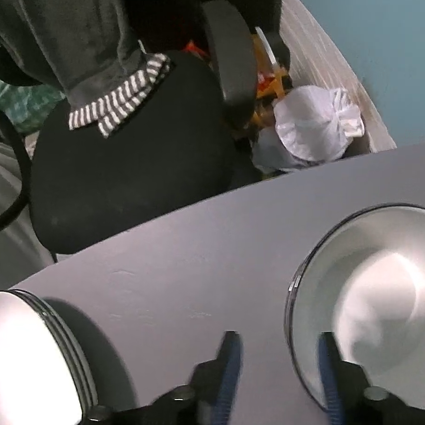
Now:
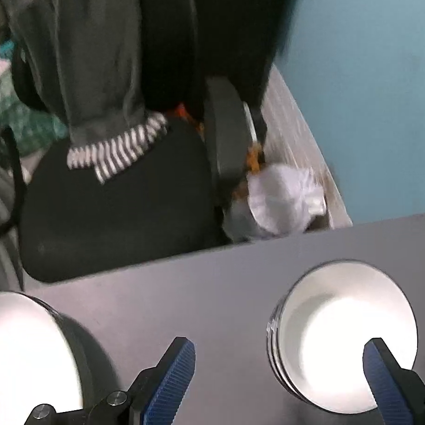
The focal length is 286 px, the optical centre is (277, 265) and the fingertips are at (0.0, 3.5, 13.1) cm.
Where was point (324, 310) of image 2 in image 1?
[366, 266]
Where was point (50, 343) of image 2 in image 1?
[45, 334]
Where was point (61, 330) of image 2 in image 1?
[47, 325]
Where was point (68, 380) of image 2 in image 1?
[63, 373]
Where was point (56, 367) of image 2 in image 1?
[52, 361]
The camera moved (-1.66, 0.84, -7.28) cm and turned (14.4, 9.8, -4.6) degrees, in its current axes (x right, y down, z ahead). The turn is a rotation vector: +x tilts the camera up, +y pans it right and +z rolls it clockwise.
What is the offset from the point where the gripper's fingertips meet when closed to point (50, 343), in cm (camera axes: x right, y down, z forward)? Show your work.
In image 1: (45, 334)
Lens distortion: too large to triangulate
Depth ≈ 20.5 cm
Right of the camera ≈ -22.0 cm
Down from the camera ≈ 7.6 cm
From the fingertips = (right, down, depth) - fingertips = (-22.0, 7.6, 20.5) - (0.0, 3.5, 13.1) = (-22.0, 4.1, 7.4) cm
Between the fingers? no
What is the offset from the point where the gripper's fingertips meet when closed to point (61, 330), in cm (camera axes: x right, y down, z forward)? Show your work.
In image 1: (47, 325)
Lens distortion: too large to triangulate
Depth ≈ 18.6 cm
Right of the camera ≈ -18.3 cm
Down from the camera ≈ 5.6 cm
From the fingertips = (right, down, depth) - fingertips = (-18.3, 5.6, 18.6) - (0.0, 3.5, 13.1) = (-18.3, 2.1, 5.5) cm
Between the fingers? no
